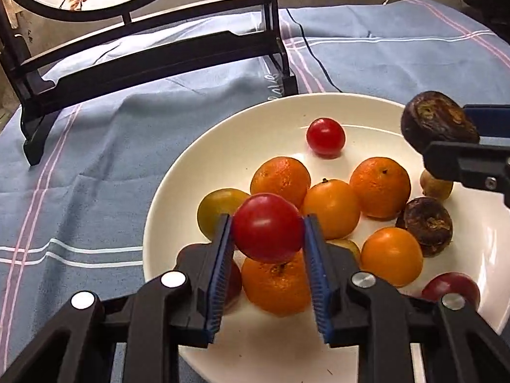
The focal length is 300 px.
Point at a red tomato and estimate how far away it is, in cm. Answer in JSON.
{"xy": [267, 228], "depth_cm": 11.0}
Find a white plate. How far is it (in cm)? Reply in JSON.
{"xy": [275, 365], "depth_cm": 13.3}
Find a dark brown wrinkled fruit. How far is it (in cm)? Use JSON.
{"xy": [424, 217], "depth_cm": 17.3}
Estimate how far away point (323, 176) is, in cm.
23.6
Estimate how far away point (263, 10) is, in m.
0.330
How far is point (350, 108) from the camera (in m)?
0.265
